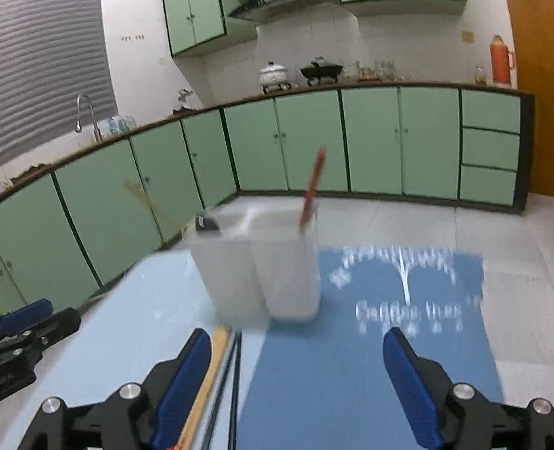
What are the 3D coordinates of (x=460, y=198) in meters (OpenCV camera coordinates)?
(1.133, -0.197, 1.583)

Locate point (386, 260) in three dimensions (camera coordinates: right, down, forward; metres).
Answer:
(0.163, 0.051, 0.417)

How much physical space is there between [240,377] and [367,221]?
1.491 meters

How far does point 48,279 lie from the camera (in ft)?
3.726

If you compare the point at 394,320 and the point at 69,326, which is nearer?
the point at 69,326

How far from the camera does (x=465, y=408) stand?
5.4cm

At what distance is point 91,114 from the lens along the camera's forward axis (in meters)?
1.718

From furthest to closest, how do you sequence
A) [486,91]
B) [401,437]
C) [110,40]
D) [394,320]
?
[110,40], [486,91], [394,320], [401,437]

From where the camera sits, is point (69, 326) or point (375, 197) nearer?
point (69, 326)

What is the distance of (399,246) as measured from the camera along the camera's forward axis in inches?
53.50

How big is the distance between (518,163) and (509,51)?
739mm

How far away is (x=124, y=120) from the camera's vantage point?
6.428 ft

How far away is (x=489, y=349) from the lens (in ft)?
0.784

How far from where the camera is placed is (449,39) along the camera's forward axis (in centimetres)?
154.9

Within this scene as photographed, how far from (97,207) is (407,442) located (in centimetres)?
162.6

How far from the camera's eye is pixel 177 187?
1.850m

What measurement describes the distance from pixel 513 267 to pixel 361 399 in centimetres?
127.7

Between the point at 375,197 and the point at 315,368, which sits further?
the point at 375,197

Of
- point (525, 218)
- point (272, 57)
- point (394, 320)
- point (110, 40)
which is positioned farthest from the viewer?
point (272, 57)

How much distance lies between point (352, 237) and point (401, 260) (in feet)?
3.706

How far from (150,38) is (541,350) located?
318.7 cm

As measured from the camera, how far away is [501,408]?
0.176 feet

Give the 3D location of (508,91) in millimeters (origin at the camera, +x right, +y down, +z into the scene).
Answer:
(1254, -802, 1138)
